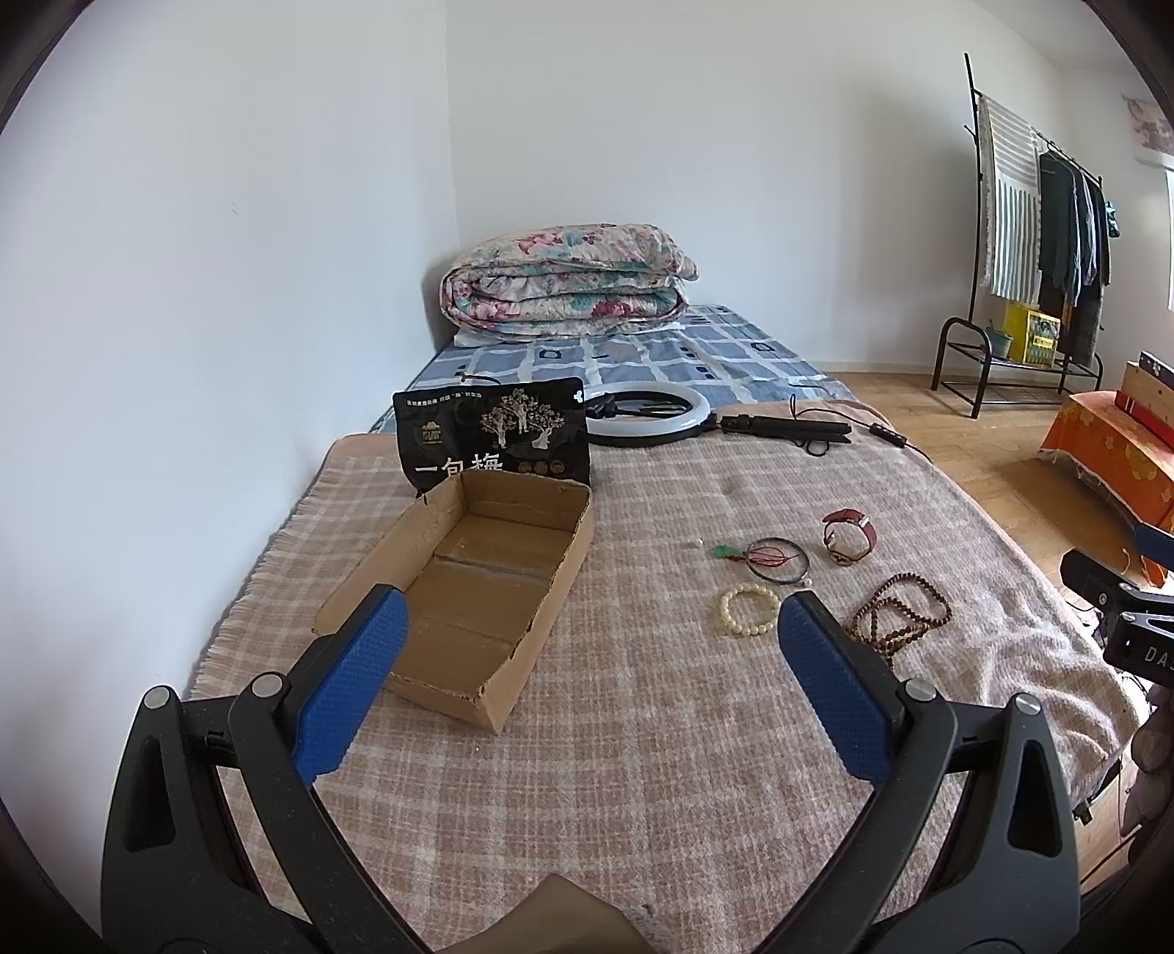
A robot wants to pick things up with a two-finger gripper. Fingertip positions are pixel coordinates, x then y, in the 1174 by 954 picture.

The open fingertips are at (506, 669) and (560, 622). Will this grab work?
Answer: No

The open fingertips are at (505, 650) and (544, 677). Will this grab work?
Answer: Yes

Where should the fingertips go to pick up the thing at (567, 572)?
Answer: [[500, 644], [555, 675]]

